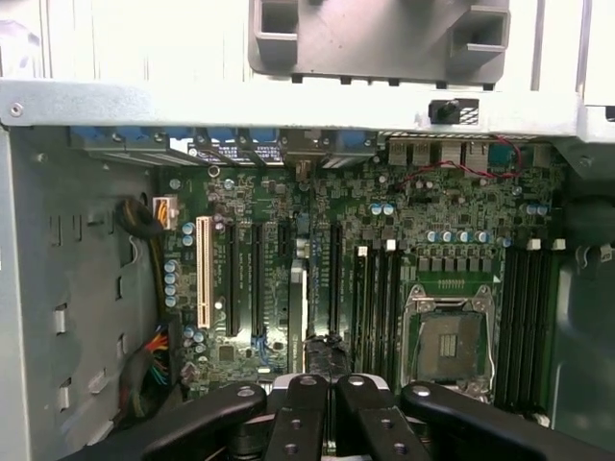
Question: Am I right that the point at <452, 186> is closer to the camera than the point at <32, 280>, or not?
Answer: no

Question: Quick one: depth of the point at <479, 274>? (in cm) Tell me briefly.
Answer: Looks like 30.7 centimeters.

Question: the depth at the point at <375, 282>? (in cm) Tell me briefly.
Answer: 30.3 centimeters, roughly.

